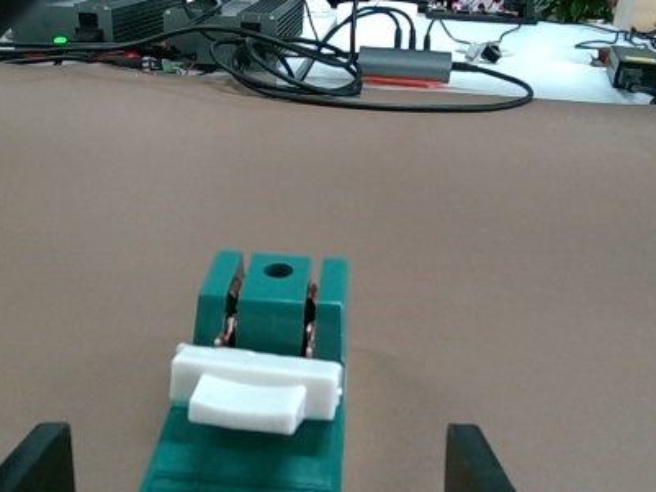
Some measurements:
[request] What's the range from the camera to the spot at pixel (105, 337) in inches? Roughly is fine. Answer in a sentence.
[reply] The photo places the spot at pixel (105, 337) at a depth of 9 in.
[request] which one closer to camera, the spot at pixel (239, 311) or the spot at pixel (483, 484)? Answer in a sentence.
[reply] Looking at the spot at pixel (239, 311) and the spot at pixel (483, 484), the camera sits closer to the spot at pixel (483, 484).
[request] Say the depth of the switch. Give it in inches. Roughly is fine. Answer in a sentence.
[reply] Seen from the camera, the switch lies at a depth of 5 in.
